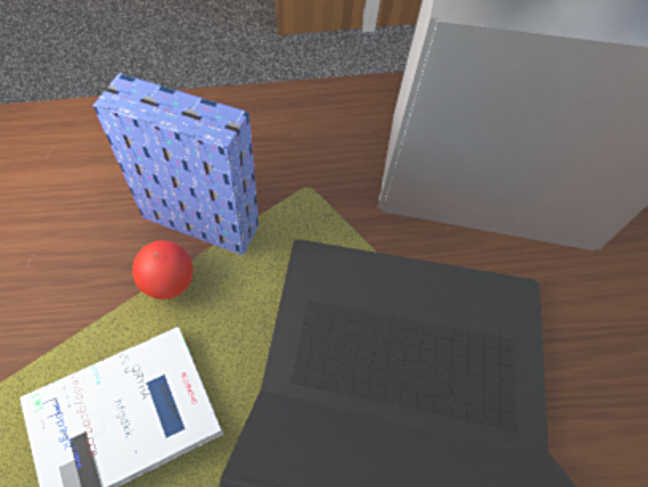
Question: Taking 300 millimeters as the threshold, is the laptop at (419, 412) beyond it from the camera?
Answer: Yes

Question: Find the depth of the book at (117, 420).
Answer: 576 millimeters

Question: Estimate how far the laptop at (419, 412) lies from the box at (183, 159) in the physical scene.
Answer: 405 millimeters

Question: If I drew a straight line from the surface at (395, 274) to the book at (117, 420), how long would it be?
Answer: 400 millimeters

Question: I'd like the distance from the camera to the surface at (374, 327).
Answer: 674 millimeters

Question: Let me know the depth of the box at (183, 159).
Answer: 573 millimeters

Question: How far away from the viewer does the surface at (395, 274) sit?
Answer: 715 millimeters

